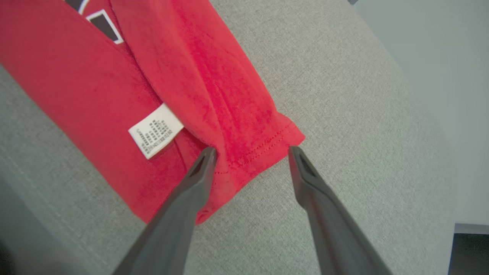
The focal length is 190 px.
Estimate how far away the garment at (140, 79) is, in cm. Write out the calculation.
Real size: about 14.3 cm
Endpoints: (71, 139), (217, 13)
Size in pixels = sqrt((217 - 71)^2 + (139 - 13)^2) = 193 px
Depth = focal length * real size / size in pixels = 190 * 14.3 / 193 = 14.1 cm
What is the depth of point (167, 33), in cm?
12.9
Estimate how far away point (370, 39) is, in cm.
29.5
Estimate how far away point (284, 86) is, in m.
0.184
